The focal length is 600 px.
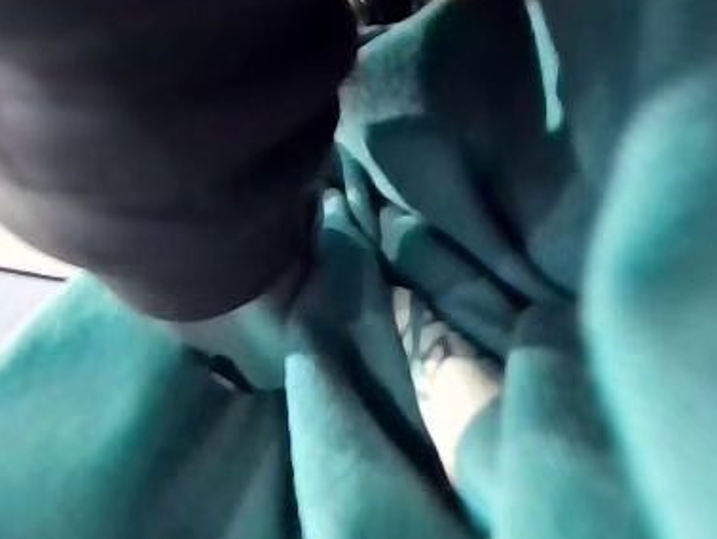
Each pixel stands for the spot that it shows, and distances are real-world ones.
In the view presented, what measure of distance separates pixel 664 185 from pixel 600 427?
0.100ft

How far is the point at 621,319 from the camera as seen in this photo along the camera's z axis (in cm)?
7.0

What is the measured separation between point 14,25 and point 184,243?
36mm

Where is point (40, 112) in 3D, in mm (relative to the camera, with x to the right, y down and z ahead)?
(-37, -18, 71)

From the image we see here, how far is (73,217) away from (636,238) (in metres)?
0.076

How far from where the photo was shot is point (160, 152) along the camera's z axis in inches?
3.07

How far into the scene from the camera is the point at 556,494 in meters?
0.070

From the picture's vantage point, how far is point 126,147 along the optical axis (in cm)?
7.6

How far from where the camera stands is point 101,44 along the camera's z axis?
0.064 metres

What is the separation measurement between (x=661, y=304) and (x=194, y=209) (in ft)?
0.204

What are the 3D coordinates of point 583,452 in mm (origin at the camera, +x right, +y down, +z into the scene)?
(27, 22, 72)

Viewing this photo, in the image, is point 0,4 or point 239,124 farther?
point 239,124

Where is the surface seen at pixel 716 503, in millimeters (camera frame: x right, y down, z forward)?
(35, 23, 59)

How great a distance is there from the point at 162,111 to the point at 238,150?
1.2 centimetres

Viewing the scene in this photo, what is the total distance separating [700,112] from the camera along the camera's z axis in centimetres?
7.0

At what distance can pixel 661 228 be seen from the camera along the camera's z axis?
0.229 feet

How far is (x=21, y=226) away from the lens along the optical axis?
0.291ft

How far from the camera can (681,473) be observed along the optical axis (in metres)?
0.062
